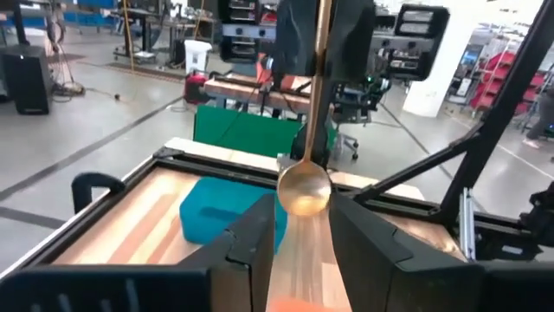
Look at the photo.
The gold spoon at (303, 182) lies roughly 88 millimeters from the fingertips.
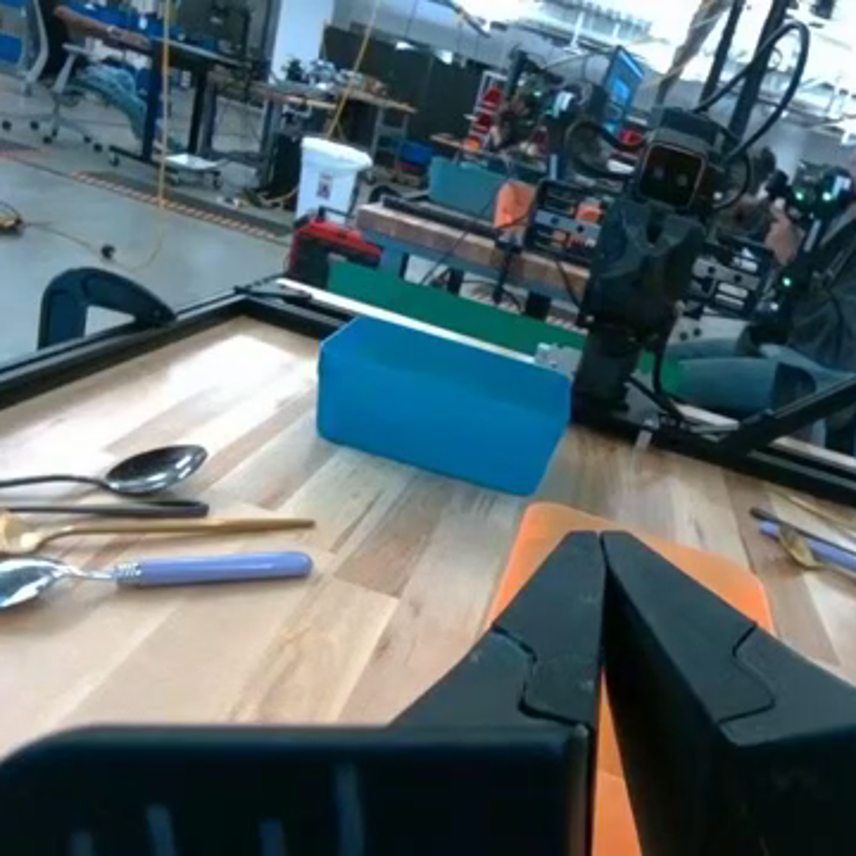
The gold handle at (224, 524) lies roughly 362 millimeters from the fingertips.
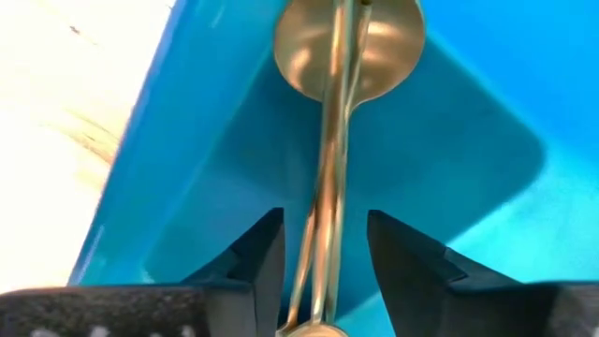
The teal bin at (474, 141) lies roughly 57 millimeters from the fingertips.
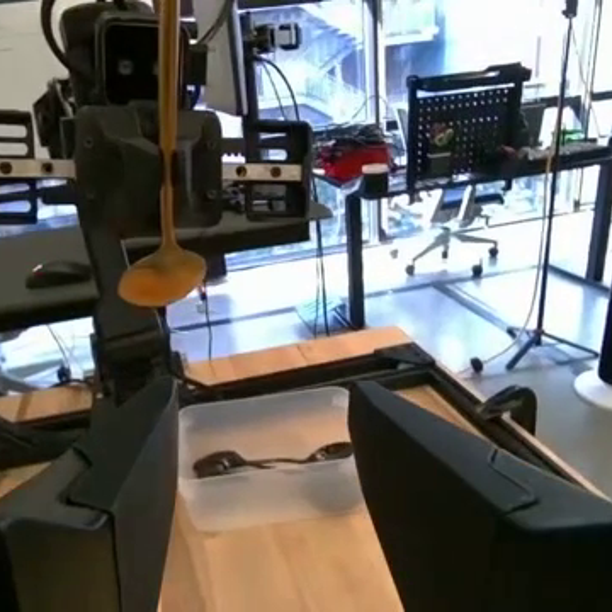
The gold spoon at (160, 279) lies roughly 155 millimeters from the fingertips.
